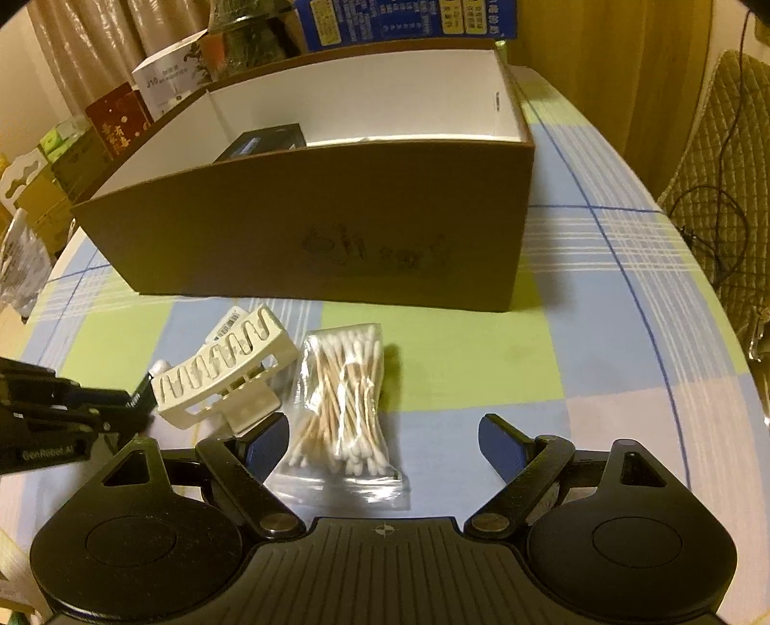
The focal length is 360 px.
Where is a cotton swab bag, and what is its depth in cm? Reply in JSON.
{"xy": [344, 409], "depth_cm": 17.7}
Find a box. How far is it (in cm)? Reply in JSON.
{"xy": [337, 226], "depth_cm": 18.5}
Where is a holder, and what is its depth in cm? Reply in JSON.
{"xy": [226, 380], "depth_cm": 17.6}
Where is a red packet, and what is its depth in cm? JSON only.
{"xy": [121, 120], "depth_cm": 41.4}
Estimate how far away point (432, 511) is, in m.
0.16
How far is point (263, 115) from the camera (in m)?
0.36
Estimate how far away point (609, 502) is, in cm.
5.6
